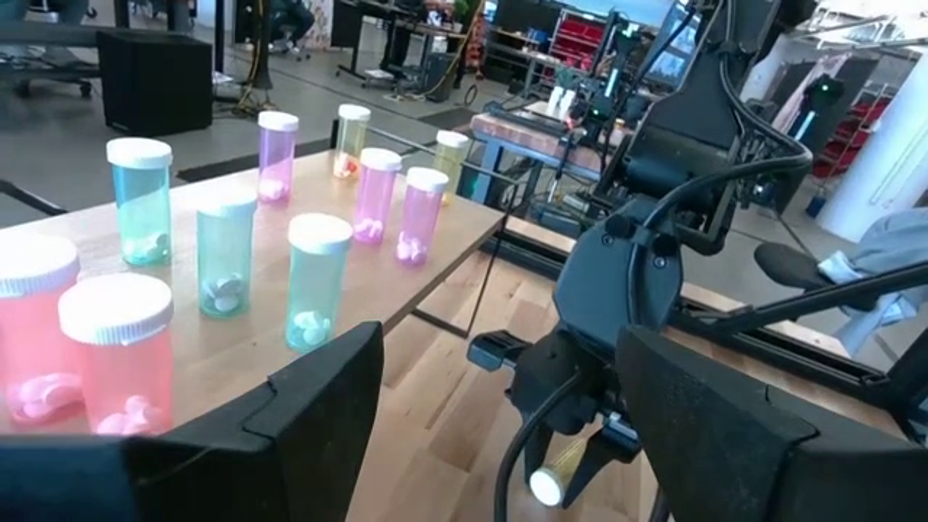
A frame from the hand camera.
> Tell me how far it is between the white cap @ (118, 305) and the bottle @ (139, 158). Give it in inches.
That's roughly 4.9 in.
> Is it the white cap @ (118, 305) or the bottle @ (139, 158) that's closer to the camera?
The white cap, by the look of it.
